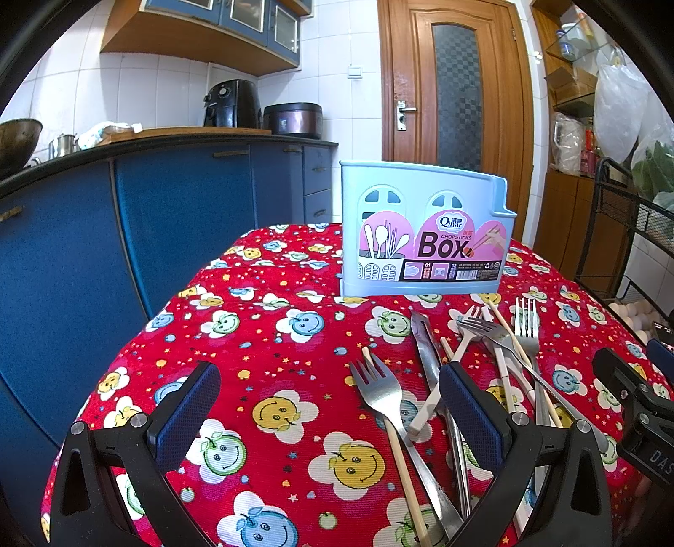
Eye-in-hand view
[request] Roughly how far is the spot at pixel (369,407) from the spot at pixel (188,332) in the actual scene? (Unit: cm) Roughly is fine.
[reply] 17 cm
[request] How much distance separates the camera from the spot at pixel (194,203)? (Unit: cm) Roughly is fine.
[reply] 55 cm
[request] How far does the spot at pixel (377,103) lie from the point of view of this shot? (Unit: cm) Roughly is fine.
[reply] 115 cm
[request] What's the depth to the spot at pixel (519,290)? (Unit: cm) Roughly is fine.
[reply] 27 cm
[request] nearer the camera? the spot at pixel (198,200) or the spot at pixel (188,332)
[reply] the spot at pixel (188,332)
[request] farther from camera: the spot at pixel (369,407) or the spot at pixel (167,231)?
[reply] the spot at pixel (167,231)
